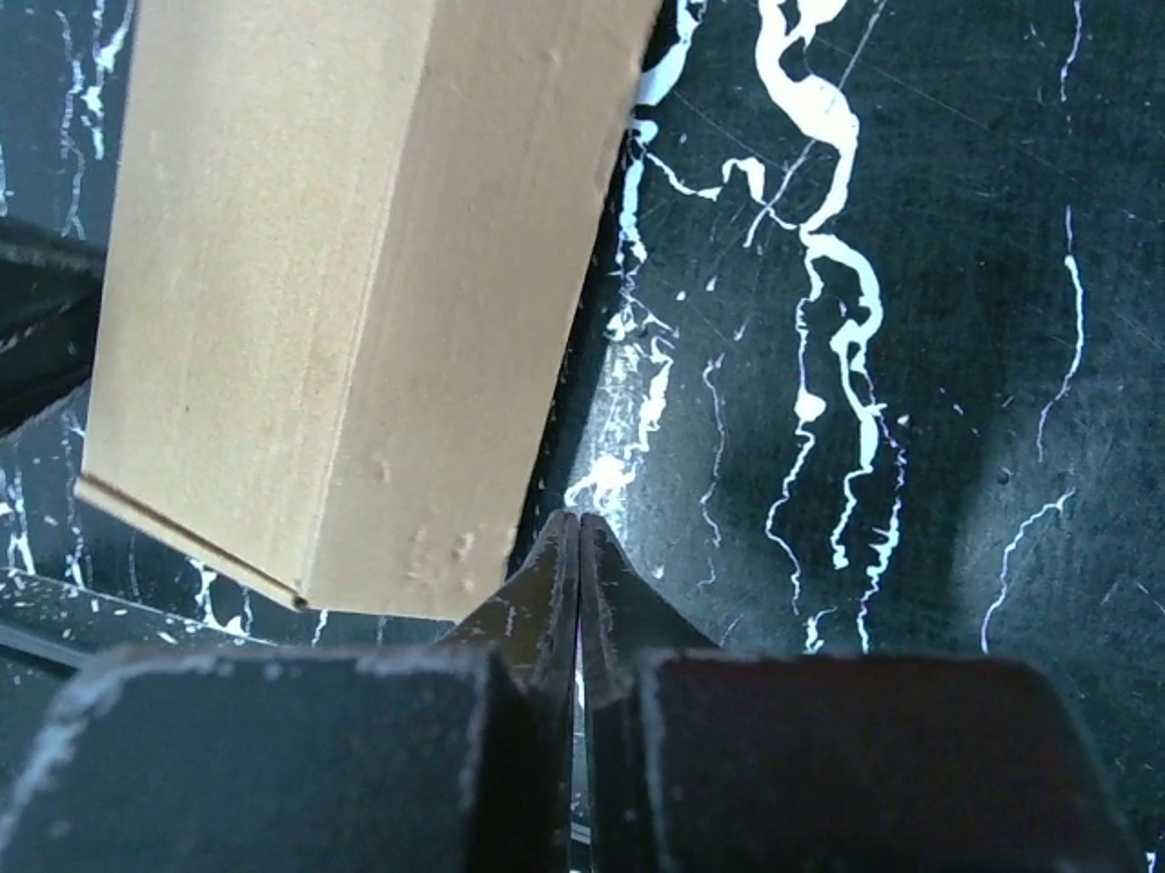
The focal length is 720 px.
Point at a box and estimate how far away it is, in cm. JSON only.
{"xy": [361, 182], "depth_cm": 15.4}
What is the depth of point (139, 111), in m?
0.188
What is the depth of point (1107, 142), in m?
0.147
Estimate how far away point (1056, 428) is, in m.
0.155
